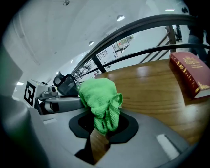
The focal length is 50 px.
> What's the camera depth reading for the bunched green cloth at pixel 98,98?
about 7.4 cm
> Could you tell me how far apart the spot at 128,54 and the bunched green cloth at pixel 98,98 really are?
about 46.7 cm
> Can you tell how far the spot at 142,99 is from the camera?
about 15.1 cm
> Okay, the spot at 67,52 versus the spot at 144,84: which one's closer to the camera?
the spot at 144,84
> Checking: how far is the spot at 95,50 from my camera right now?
about 45.6 cm
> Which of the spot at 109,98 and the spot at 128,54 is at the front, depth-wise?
the spot at 109,98
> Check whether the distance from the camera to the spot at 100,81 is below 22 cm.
yes
